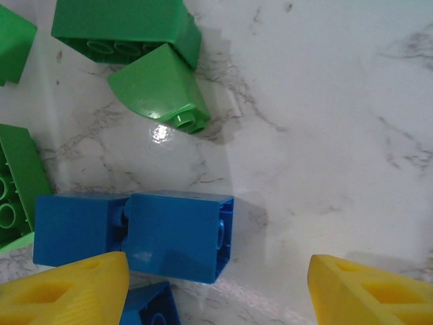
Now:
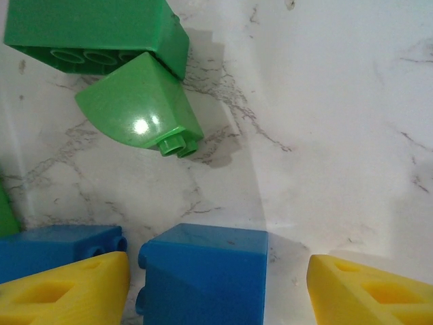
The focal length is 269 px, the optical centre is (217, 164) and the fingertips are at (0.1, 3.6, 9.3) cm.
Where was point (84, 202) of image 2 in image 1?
[107, 172]
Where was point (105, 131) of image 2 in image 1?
[130, 107]
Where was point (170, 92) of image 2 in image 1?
[184, 77]
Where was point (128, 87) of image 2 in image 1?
[150, 72]
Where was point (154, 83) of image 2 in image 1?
[171, 69]
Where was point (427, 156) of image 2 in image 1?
[400, 138]
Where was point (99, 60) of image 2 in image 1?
[125, 51]
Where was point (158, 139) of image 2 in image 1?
[172, 114]
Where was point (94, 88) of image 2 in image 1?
[122, 73]
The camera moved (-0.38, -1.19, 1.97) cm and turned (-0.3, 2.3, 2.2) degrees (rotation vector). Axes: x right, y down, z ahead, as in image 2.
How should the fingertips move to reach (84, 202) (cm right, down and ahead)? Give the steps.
In image 1: (107, 172)
Lens distortion: small
Without the rotation = (107, 172) rotated by (0.3, -2.3, -2.2) degrees = (95, 175)
Disparity in y = 175 - 202 = -27 px
Pixels from centre = 175 - 164 = 11 px
Depth = (focal length * move down - pixels from centre * move ahead) / disparity = (269 * (-1.19) - 11 * 1.97) / (-27) = (-320.11 - 21.67) / (-27) = -341.78 / (-27) = 12.7 cm
Right of the camera = (x - centre x) * depth / focal length = (84 - 217) * 12.7 / 269 = -6.3 cm
Down from the camera = (y - centre y) * depth / focal length = (202 - 164) * 12.7 / 269 = 1.8 cm
Offset = (right, down, depth) - fingertips = (-6.3, 1.8, 12.7) - (0.1, 3.6, 9.3) = (-6.4, -1.8, 3.4) cm
Is that point where the fingertips would close? no
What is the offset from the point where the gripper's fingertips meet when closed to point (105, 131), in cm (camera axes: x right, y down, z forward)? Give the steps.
In image 1: (130, 107)
Lens distortion: small
Without the rotation = (130, 107) rotated by (0.3, -2.3, -2.2) degrees = (116, 108)
Disparity in y = 108 - 131 = -23 px
Pixels from centre = 108 - 164 = -56 px
Depth = (focal length * move down - pixels from centre * move ahead) / disparity = (269 * (-1.19) - (-56) * 1.97) / (-23) = (-320.11 - (-110.32)) / (-23) = -209.79 / (-23) = 9.1 cm
Right of the camera = (x - centre x) * depth / focal length = (105 - 217) * 9.1 / 269 = -3.8 cm
Down from the camera = (y - centre y) * depth / focal length = (131 - 164) * 9.1 / 269 = -1.1 cm
Offset = (right, down, depth) - fingertips = (-3.8, -1.1, 9.1) - (0.1, 3.6, 9.3) = (-3.9, -4.7, -0.2) cm
Is that point where the fingertips would close? no
